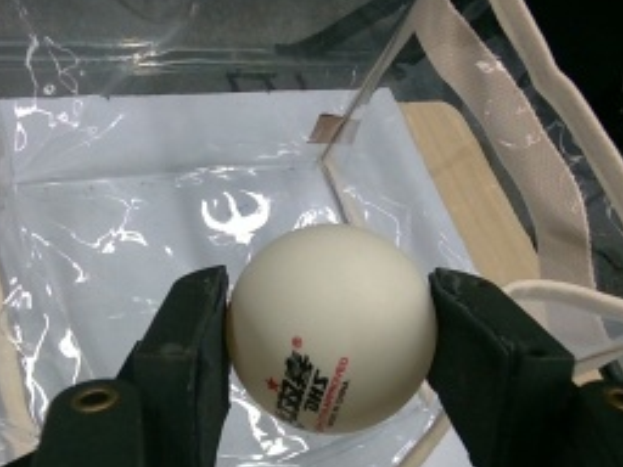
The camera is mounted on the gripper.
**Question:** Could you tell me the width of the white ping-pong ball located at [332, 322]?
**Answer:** Somewhere near 3.3cm.

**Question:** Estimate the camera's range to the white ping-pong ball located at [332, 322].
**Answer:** The depth is 7.2cm.

